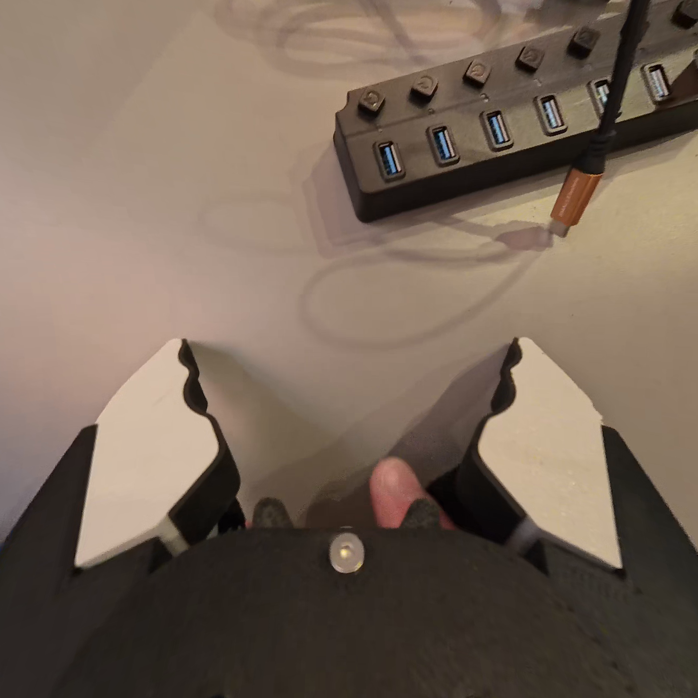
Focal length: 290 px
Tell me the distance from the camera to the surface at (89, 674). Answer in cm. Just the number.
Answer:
3.8
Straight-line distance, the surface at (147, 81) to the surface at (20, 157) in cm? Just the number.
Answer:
7.0
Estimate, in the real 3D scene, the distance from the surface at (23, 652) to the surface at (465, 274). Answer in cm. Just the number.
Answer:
15.7
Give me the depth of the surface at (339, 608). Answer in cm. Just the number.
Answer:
4.3
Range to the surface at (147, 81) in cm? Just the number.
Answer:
14.1
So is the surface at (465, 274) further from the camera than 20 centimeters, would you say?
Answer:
No.
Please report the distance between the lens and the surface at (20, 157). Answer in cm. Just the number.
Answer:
13.9
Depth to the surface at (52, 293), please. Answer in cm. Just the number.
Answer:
13.5
